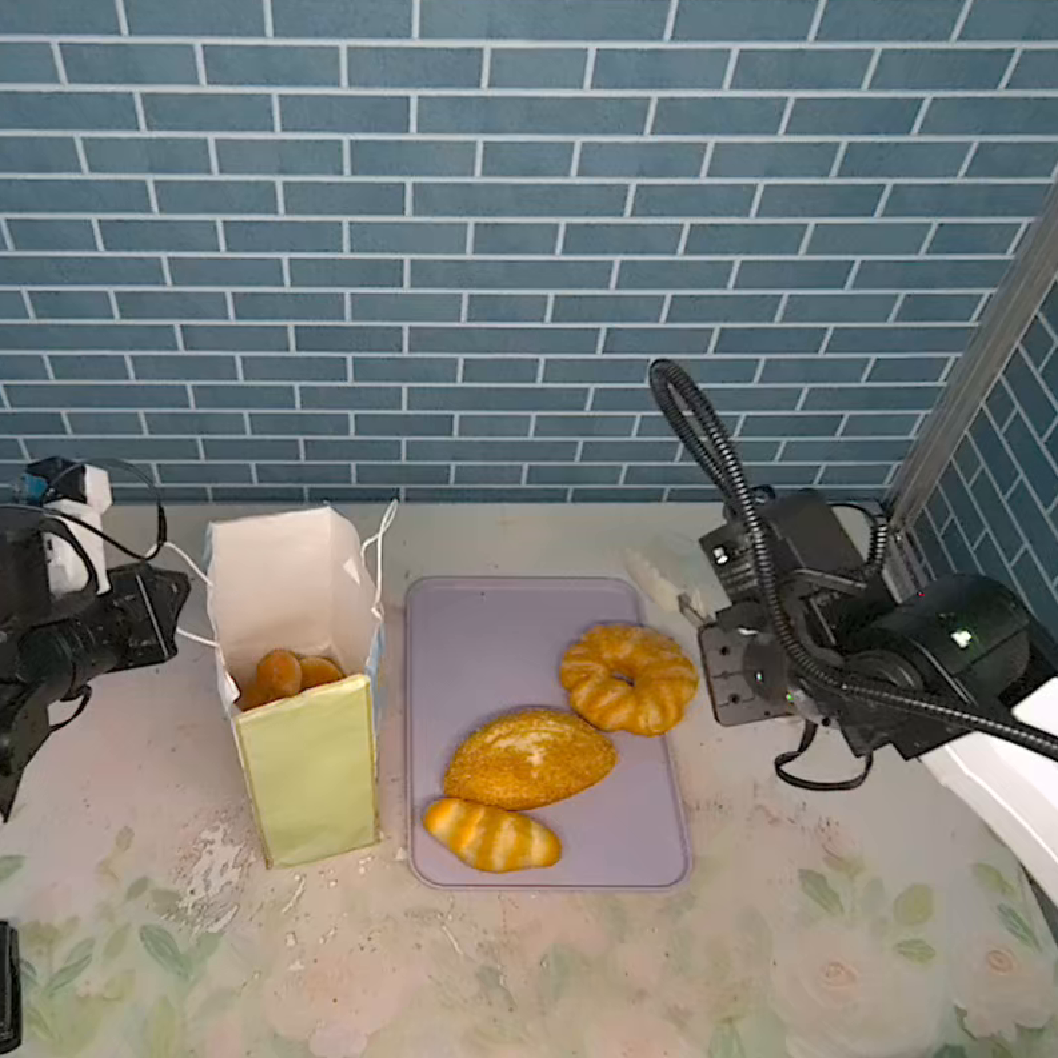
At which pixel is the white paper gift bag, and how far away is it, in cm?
(283, 581), 88.6 cm
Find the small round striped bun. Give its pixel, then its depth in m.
(290, 671), 0.982 m
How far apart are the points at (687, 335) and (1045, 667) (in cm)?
71.4
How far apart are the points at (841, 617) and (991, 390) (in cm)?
79.2
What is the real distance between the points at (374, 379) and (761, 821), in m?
0.63
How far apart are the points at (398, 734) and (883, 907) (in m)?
0.49
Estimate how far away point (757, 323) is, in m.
1.08
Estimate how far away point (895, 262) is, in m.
1.03
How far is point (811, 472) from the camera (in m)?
1.27
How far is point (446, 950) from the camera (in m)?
0.89
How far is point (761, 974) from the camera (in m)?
0.88
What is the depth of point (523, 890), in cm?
91.9
